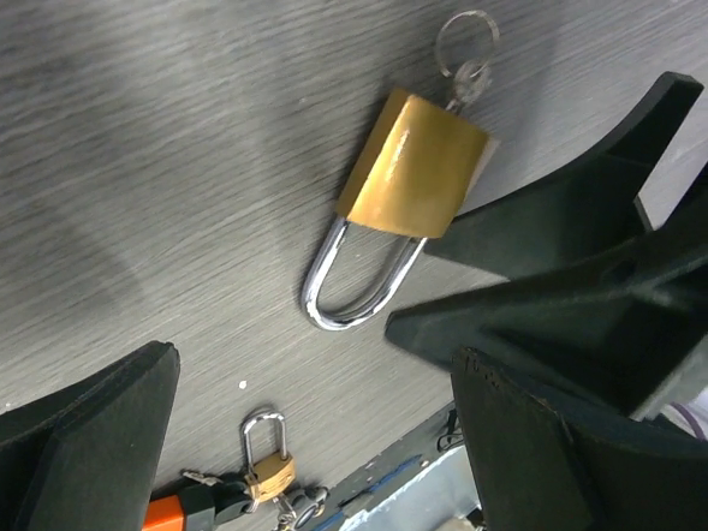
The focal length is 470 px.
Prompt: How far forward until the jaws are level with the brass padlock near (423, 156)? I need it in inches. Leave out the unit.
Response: 2.7

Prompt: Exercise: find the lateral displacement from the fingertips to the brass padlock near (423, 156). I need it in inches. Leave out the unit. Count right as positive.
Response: 1.6

